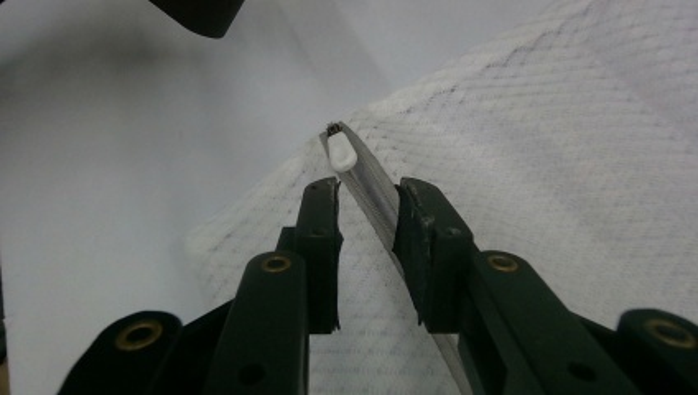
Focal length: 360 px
(1) Which of the point at column 372, row 23 and the point at column 547, row 107 is the camera farther from? Reply in plain English.
Solution: Of the two, the point at column 372, row 23 and the point at column 547, row 107, the farther is the point at column 372, row 23.
(2) Which of the point at column 111, row 227 and the point at column 626, row 129 is the camera farther from? Reply in plain English.
Solution: Of the two, the point at column 111, row 227 and the point at column 626, row 129, the farther is the point at column 111, row 227.
(3) Which of the point at column 35, row 288 and the point at column 644, row 269 is the camera farther from? Reply in plain English.
Solution: Of the two, the point at column 35, row 288 and the point at column 644, row 269, the farther is the point at column 35, row 288.
(4) How far is the point at column 35, row 288 from the point at column 547, row 107 in metres? No need to be exact. Reply in plain English.
Solution: Taking depth into account, the point at column 35, row 288 and the point at column 547, row 107 are 0.24 m apart.
(5) Kindly provide the distance between the point at column 372, row 23 and the point at column 111, row 227. [metres] No need to be exact. Reply in plain English.
Solution: Measured in 3D, the distance from the point at column 372, row 23 to the point at column 111, row 227 is 0.17 m.
(6) please estimate depth for the point at column 259, row 282
[metres] No need to be exact. Reply in plain English.
Solution: The distance from the camera to the point at column 259, row 282 is 0.06 m.
